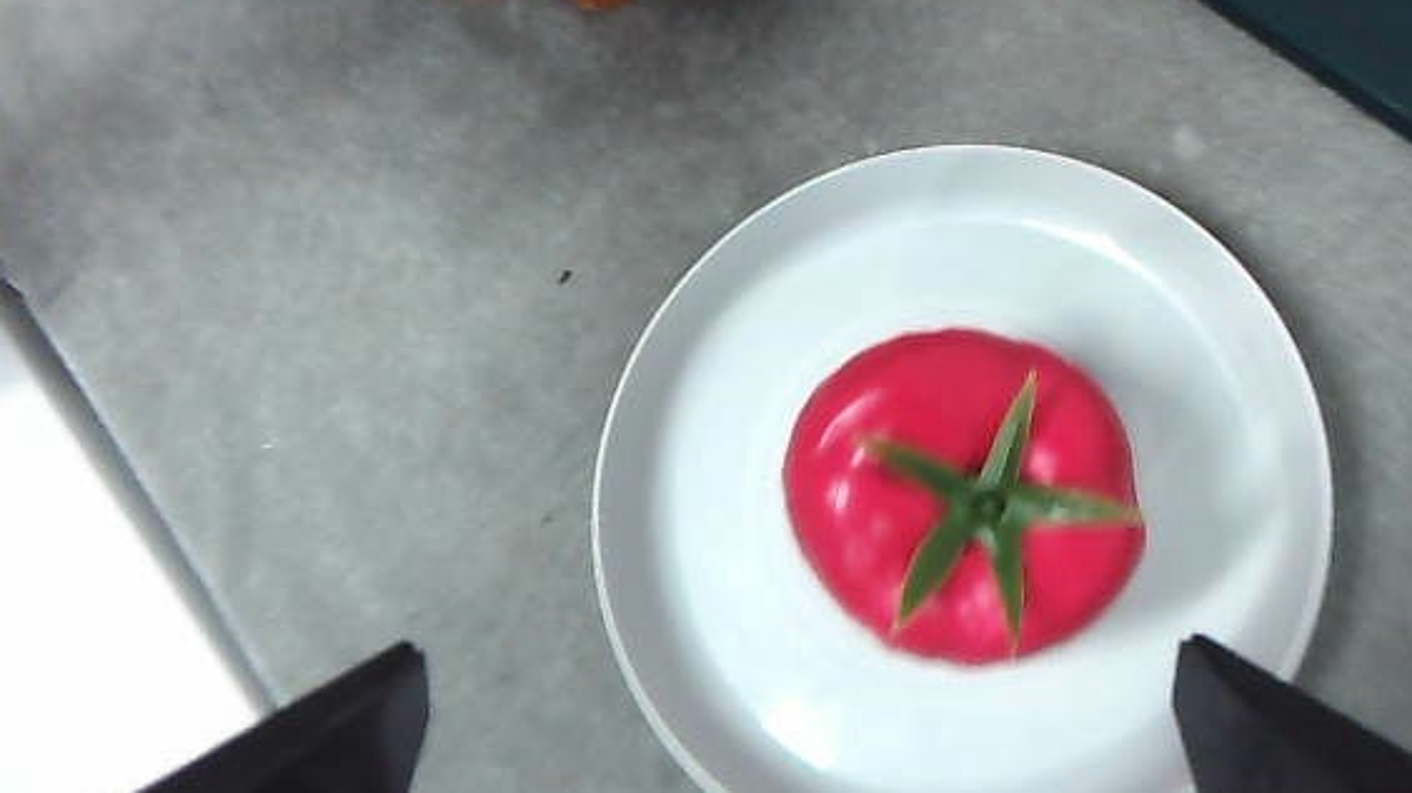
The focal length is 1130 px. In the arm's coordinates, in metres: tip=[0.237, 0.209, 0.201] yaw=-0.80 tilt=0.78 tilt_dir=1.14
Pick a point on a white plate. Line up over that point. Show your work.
White plate: pixel (895, 769)
Spot straight below the gripper: (1032, 754)
Gap right in the picture ≈ -0.034 m
Gap up in the picture ≈ -0.003 m
Picture right, in the arm's axes = (cos(yaw), sin(yaw)) = (cos(-0.80), sin(-0.80)) = (0.697, -0.717)
Picture up, in the arm's axes = (-sin(yaw), cos(yaw)) = (0.717, 0.697)
Move = gap right × picture right + gap up × picture up = -0.034 × (0.697, -0.717) + (-0.003) × (0.717, 0.697) = (-0.026, 0.022) m
Target = tip + move = (0.237, 0.209) + (-0.026, 0.022) = (0.211, 0.231) m
Length of the move = √((-0.026)² + 0.022²) = 0.034 m
Already lined up (within 0.02 m)? 0.034 ≥ 0.02, so no
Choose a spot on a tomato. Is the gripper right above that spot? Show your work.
Tomato: pixel (962, 496)
Spot straight below the gripper: (1032, 754)
Gap right in the picture ≈ -0.003 m
Gap up in the picture ≈ 0.049 m
Picture right, in the arm's axes = (cos(yaw), sin(yaw)) = (cos(-0.80), sin(-0.80)) = (0.697, -0.717)
Picture up, in the arm's axes = (-sin(yaw), cos(yaw)) = (0.717, 0.697)
Move = gap right × picture right + gap up × picture up = -0.003 × (0.697, -0.717) + 0.049 × (0.717, 0.697) = (0.033, 0.036) m
Target = tip + move = (0.237, 0.209) + (0.033, 0.036) = (0.270, 0.245) m
Length of the move = √(0.033² + 0.036²) = 0.049 m
Lined up (within 0.02 m)? 0.049 ≥ 0.02, so no
